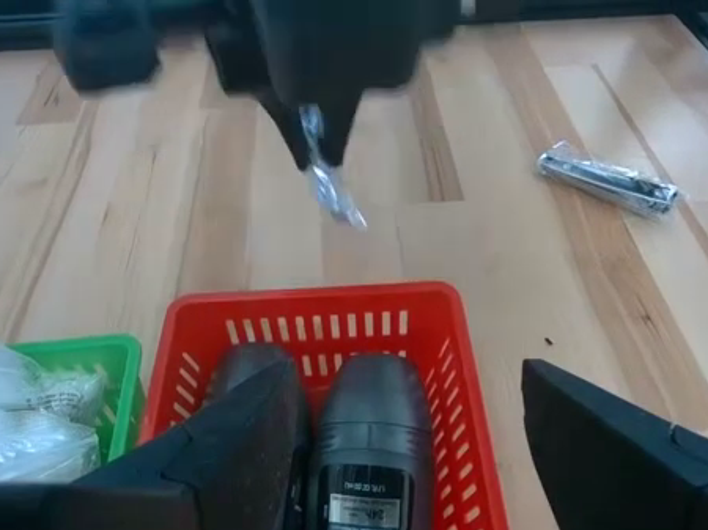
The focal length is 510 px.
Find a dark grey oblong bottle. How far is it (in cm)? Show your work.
Position in the image: (373, 461)
Edge pixels: (312, 459), (432, 462)
Apparent size = √((432 − 312)² + (462 − 459)²) = 120 px
True size ≈ 4.3 cm
Distance = focal length × true size / apparent size = 510 × 4.3 / 120 = 18.3 cm
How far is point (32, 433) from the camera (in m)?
0.149
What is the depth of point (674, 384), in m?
0.236
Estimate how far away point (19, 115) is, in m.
0.372
